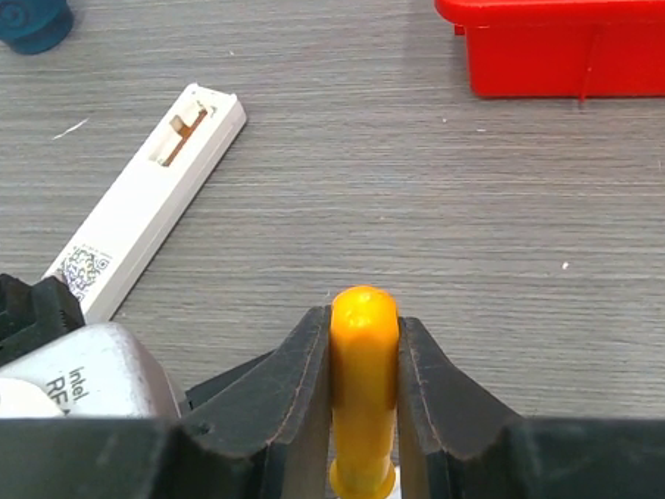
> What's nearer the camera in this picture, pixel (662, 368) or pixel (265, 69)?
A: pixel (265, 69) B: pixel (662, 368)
B
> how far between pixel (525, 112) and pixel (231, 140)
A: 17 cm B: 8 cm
A
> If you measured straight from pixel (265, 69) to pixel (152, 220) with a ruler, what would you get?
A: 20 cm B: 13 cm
B
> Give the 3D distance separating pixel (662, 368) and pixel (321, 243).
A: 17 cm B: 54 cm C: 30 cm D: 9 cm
A
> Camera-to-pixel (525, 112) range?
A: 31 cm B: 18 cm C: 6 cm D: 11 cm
A
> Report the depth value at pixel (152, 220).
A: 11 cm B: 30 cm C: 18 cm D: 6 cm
B
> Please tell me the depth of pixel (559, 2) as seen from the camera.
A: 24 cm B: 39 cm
A
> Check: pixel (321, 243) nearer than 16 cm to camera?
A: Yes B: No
B
